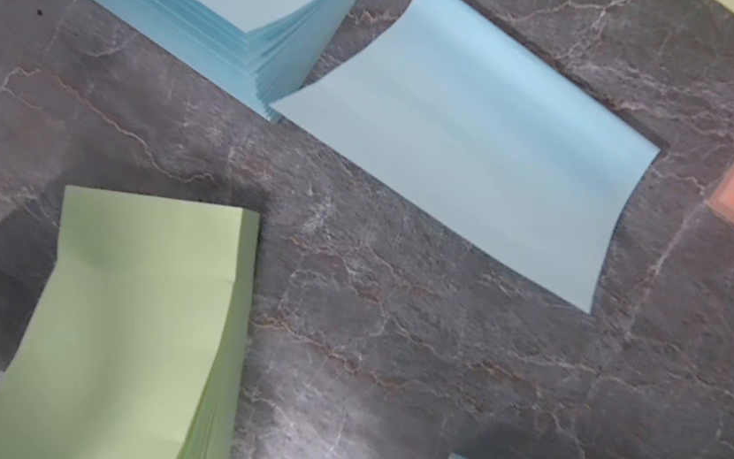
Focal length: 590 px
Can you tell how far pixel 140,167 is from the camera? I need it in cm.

Close to 18.2 centimeters.

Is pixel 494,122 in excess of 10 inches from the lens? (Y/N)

N.

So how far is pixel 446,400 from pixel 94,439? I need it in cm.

Just about 9.2 centimeters.

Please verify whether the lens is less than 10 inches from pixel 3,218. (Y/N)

Y.

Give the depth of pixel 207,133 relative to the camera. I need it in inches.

7.1 inches or so.

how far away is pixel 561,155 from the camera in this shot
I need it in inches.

Close to 6.0 inches.

